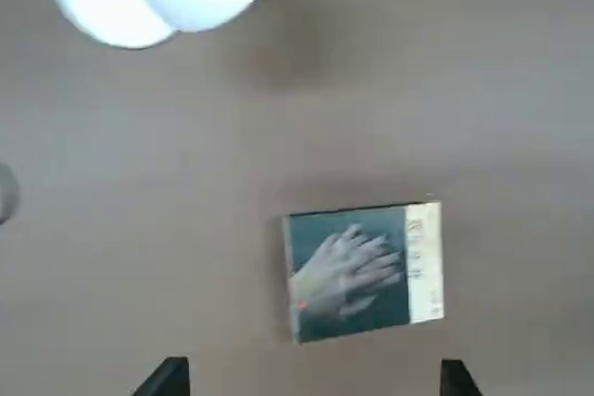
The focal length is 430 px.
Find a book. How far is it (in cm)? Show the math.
Pixel: (363, 266)
Endpoints: (360, 209), (371, 329)
Apparent span = sqrt((371 - 360)^2 + (329 - 209)^2) = 121 px
Actual span: about 16.1 cm
Depth = focal length * actual span / apparent span = 430 * 16.1 / 121 = 57.2 cm
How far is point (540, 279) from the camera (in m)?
0.645
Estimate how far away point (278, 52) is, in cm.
51.4
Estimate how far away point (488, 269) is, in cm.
62.3
